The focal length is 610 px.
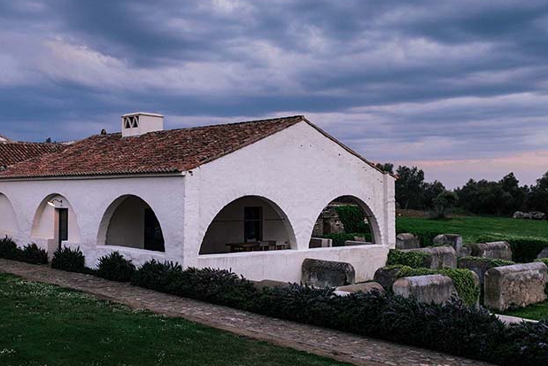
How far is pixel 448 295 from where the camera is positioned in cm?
1399

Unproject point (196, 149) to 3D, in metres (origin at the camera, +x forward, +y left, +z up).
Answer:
(18.09, 2.31, 1.00)

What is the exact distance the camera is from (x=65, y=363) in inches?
345

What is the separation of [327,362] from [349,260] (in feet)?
35.8

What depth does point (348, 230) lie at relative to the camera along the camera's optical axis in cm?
3645

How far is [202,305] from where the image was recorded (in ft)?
46.0

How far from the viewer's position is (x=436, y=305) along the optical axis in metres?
10.7

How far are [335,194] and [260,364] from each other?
37.4 feet

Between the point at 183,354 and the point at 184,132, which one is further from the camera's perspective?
the point at 184,132

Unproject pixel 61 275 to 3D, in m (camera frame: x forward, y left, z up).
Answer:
(18.66, 6.45, -2.79)

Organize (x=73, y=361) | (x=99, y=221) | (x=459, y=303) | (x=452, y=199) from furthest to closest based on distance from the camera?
(x=452, y=199) > (x=99, y=221) > (x=459, y=303) > (x=73, y=361)

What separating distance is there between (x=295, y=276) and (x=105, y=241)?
619 centimetres

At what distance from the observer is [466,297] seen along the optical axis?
49.7 feet

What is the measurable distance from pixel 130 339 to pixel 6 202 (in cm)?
1746

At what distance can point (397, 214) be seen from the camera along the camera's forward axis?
163 ft

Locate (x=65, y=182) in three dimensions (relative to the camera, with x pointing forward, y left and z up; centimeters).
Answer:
(2061, 704, 3)

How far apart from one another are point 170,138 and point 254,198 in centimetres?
414

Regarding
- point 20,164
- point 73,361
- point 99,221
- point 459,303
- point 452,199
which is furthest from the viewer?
point 452,199

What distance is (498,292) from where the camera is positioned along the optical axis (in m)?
15.7

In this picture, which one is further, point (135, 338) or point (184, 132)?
point (184, 132)

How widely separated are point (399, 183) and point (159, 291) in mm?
48284

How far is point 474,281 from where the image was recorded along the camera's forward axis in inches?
610
